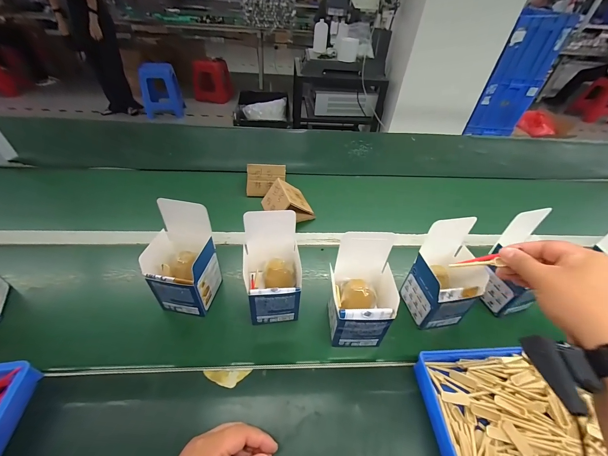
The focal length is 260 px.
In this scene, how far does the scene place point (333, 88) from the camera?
6.721 feet

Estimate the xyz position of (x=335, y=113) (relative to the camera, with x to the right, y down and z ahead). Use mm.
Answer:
(250, -922, 2126)

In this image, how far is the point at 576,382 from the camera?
24.1 cm

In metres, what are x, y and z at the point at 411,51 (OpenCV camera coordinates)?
(0.724, -1.182, 1.776)

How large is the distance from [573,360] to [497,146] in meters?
1.115

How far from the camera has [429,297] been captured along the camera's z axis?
0.424m

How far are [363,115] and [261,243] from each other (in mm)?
1940

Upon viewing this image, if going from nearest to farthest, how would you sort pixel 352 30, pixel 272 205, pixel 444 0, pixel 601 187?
pixel 272 205 → pixel 601 187 → pixel 444 0 → pixel 352 30

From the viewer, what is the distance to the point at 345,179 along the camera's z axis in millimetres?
1121

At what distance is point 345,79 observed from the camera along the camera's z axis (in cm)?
196.9

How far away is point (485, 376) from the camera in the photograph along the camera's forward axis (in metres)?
0.388

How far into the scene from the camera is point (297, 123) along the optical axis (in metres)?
2.236

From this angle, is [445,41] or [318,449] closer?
[318,449]

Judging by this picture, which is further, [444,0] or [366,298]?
[444,0]

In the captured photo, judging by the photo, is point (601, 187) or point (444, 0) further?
point (444, 0)

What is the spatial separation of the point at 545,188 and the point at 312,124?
197.9 cm

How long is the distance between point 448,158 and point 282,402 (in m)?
1.048

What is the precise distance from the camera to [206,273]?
1.441 feet

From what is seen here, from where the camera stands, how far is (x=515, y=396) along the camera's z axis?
0.371 m

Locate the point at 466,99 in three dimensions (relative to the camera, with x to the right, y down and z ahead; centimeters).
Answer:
(123.7, -97.6, 201.0)

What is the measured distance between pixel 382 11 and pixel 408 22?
18.7 centimetres

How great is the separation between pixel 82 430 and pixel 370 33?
236.6cm

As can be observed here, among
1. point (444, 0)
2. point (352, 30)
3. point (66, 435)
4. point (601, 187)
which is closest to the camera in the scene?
point (66, 435)
